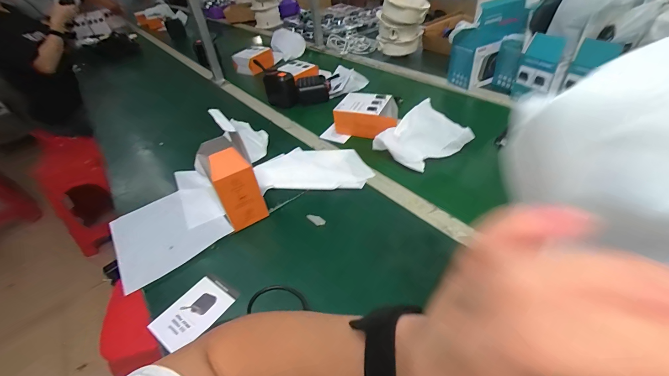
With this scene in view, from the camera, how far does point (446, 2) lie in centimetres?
197.3

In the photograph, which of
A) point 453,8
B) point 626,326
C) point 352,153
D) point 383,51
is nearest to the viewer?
point 626,326

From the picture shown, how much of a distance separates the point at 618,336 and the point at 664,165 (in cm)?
8.5

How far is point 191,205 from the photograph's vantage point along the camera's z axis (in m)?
0.566

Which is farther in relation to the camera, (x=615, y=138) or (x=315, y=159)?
(x=315, y=159)

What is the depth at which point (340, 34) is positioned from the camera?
1.316 metres

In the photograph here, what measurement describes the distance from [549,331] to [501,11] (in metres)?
0.886

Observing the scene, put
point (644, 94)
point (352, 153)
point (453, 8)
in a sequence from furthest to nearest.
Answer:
1. point (453, 8)
2. point (352, 153)
3. point (644, 94)

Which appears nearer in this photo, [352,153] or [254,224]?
[254,224]

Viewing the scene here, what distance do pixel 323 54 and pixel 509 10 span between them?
648 mm

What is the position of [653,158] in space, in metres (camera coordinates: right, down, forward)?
(0.119, -0.011, 0.112)

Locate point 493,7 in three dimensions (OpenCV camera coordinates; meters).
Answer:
(0.372, -0.424, 0.705)

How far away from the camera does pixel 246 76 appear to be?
3.839 ft

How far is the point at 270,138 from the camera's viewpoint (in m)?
0.704

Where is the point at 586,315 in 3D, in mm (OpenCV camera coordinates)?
(58, 30, 69)

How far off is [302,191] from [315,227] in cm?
7.2

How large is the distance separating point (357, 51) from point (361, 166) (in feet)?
2.396

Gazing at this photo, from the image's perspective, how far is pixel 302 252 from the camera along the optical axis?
1.820ft

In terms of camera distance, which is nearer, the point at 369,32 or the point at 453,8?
the point at 369,32

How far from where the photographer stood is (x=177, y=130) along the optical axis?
86.5 centimetres

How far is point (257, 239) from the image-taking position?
1.712ft

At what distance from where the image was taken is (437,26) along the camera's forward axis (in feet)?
3.580

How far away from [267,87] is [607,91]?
85.0 cm
